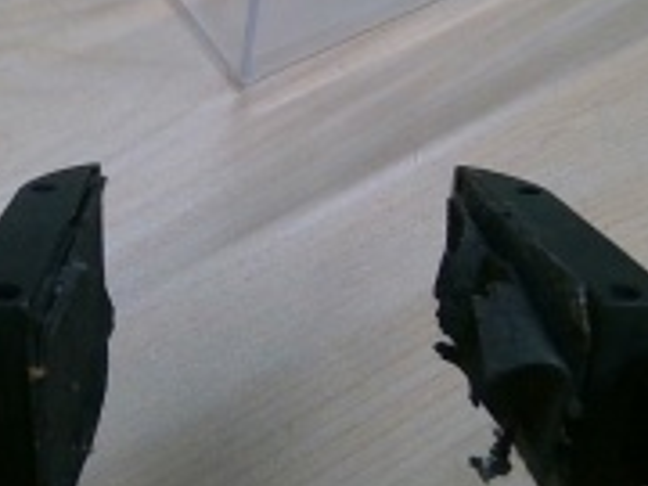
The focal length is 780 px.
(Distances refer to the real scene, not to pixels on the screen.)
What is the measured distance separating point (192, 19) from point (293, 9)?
0.110ft

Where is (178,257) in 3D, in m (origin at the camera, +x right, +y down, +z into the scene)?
(-0.029, 0.003, 0.154)

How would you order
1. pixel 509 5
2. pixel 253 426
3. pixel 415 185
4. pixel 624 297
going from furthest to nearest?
pixel 509 5, pixel 415 185, pixel 253 426, pixel 624 297

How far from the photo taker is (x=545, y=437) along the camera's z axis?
0.278 ft

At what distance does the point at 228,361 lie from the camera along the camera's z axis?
0.15m

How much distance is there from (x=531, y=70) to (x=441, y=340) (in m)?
0.07

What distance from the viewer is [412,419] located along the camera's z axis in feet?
0.48

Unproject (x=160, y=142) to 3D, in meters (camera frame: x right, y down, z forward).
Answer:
(-0.035, -0.022, 0.165)

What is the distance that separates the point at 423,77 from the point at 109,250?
83mm

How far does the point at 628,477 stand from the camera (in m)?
0.08

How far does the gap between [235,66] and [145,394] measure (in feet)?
0.26

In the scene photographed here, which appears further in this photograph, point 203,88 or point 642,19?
point 642,19

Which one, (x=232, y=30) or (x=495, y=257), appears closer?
(x=495, y=257)

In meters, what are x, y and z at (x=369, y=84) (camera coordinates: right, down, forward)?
(0.010, -0.037, 0.182)

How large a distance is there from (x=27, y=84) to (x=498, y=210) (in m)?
0.12

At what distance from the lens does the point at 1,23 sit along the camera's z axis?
0.565 feet

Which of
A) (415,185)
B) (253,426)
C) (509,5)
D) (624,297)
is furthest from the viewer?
(509,5)

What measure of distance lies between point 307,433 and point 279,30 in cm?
8.2

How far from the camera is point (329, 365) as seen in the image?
0.15m

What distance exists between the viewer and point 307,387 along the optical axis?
147 mm

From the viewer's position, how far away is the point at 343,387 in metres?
0.15

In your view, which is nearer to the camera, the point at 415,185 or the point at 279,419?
the point at 279,419

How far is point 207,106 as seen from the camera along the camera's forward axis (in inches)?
6.75
